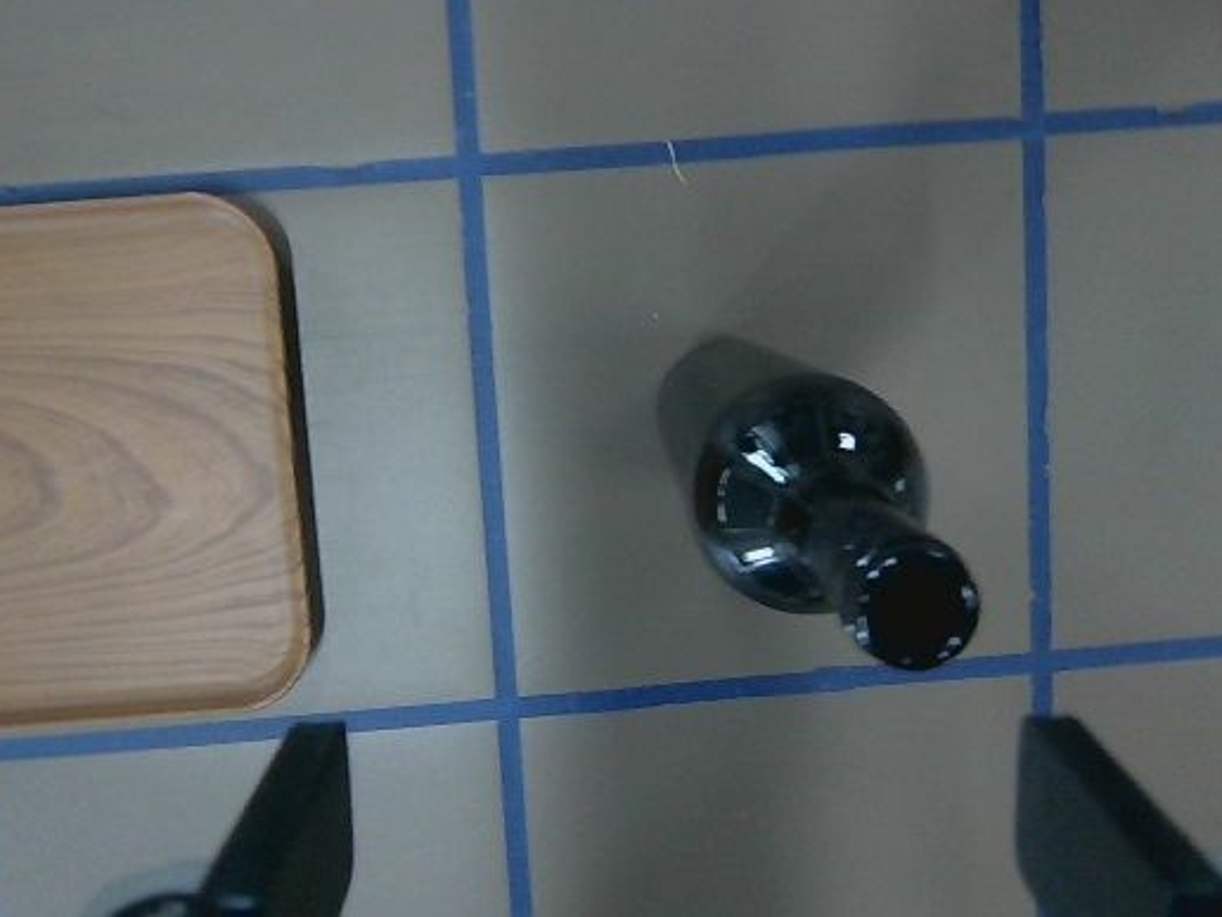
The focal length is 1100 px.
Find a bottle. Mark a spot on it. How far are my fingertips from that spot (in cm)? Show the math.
Where the fingertips would meet: pixel (676, 745), depth ≈ 16.0 cm
Bottle: pixel (804, 477), depth ≈ 31.3 cm
Forward = object depth − fingertip depth = 31.3 − 16.0 = 15.3 cm
Right of the fingertips ≈ 4.8 cm
Down from the fingertips ≈ -2.1 cm
Distance = √(forward² + right² + down²) = √(15.3² + 4.8² + (-2.1)²) = 16.2 cm
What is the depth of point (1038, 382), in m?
0.483
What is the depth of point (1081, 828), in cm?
12.8
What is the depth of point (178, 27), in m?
0.454
